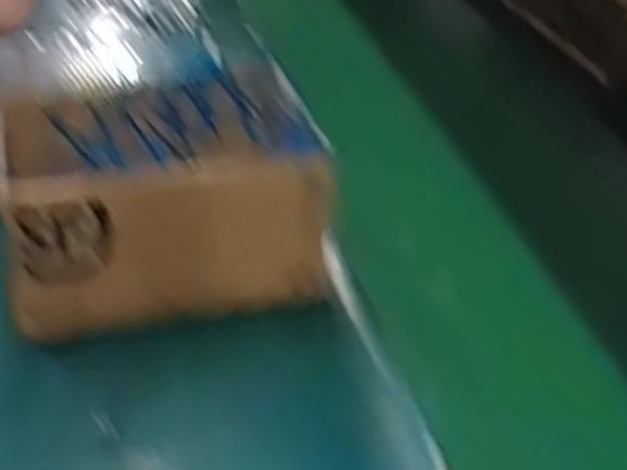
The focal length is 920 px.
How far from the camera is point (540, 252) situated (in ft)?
3.02

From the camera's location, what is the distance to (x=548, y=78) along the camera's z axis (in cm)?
94.8

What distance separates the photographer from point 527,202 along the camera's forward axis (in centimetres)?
93.9

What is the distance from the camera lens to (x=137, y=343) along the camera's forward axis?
547mm

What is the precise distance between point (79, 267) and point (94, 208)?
0.136 ft

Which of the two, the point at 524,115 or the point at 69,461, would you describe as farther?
the point at 524,115

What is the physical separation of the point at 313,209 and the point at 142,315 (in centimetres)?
12.1

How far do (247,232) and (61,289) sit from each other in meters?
0.12

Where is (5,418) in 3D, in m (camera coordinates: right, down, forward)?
(-0.171, 0.102, 0.500)

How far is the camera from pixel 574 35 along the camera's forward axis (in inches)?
37.48

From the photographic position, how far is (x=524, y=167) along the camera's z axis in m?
0.94

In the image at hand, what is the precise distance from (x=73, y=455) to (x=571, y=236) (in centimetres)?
59.2

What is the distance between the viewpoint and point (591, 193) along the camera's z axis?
904mm

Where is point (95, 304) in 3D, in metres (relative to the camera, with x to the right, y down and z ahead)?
(-0.130, 0.042, 0.542)

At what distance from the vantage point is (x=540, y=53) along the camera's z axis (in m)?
0.96

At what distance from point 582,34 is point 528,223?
0.652 feet

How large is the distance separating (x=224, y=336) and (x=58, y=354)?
100 millimetres

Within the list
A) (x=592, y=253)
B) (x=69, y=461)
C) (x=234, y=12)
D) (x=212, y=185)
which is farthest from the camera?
(x=234, y=12)

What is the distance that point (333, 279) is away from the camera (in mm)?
573

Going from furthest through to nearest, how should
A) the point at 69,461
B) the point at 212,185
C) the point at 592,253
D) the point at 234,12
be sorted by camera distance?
1. the point at 234,12
2. the point at 592,253
3. the point at 212,185
4. the point at 69,461

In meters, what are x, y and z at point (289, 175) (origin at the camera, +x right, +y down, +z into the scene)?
(-0.014, -0.034, 0.528)

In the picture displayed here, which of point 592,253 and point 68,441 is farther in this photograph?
point 592,253

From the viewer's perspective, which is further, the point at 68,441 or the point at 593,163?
the point at 593,163
